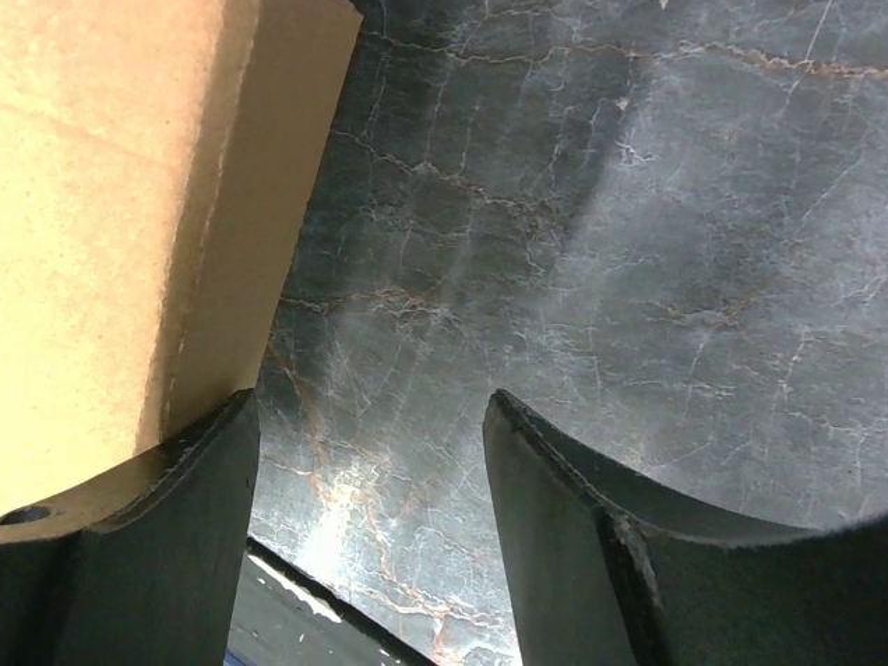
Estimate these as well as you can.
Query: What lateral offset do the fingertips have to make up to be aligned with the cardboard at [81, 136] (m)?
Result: It comes to 0.050 m to the left.
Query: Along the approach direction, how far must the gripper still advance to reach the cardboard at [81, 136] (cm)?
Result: Approx. 1.1 cm.
